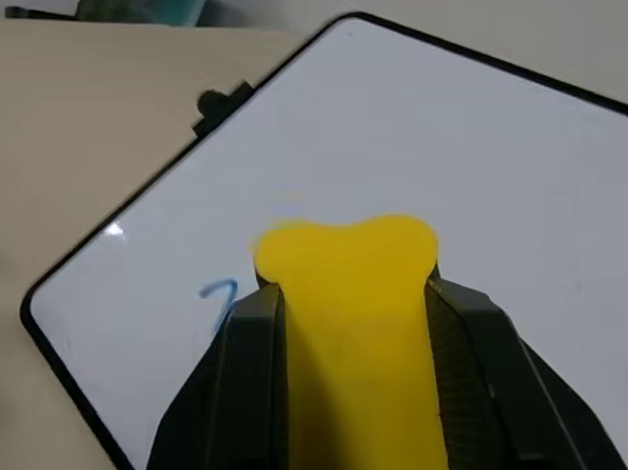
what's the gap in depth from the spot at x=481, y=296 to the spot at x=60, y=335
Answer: Approximately 11.5 cm
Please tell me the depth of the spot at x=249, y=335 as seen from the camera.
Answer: Approximately 7.8 cm
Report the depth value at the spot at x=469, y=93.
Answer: Approximately 23.1 cm
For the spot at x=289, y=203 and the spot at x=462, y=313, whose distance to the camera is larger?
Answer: The spot at x=289, y=203
